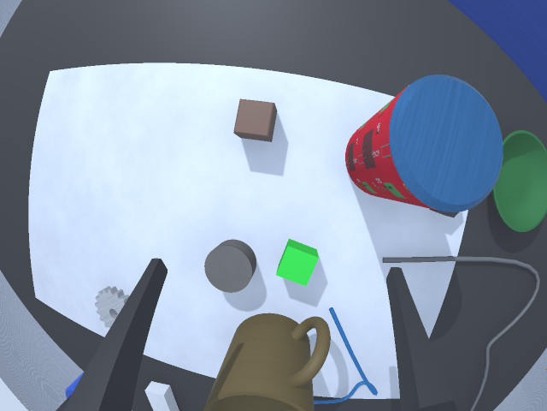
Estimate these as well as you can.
Checking: how far is the gear located at [109, 303] from my camera right now in inches? Answer: The gear located at [109, 303] sits 9.7 in from the camera.
depth from camera for the cylinder located at [231, 265]
In inches, please. Answer: Judging by eye, the cylinder located at [231, 265] is 8.4 in from the camera.
What's the z-distance of the mug located at [270, 366] from the camera in inches? Answer: The camera depth at the mug located at [270, 366] is 6.3 in.
Which lies at the greater depth: the cube located at [297, 262] or the can located at [429, 147]? Answer: Checking the cube located at [297, 262] against the can located at [429, 147], the farther from the camera turns out to be the cube.
How far is the bowl located at [523, 181] located from the mug located at [270, 366] in inches? Answer: The segment joining the bowl located at [523, 181] and the mug located at [270, 366] has a length of 12.1 in.
What distance is the bowl located at [523, 181] from the camera at in inches? Answer: The distance between the lens and the bowl located at [523, 181] is 7.8 in.
What's the camera's distance to the surface at [479, 145] in inches? Answer: The surface at [479, 145] has a depth from the camera of 3.7 in.
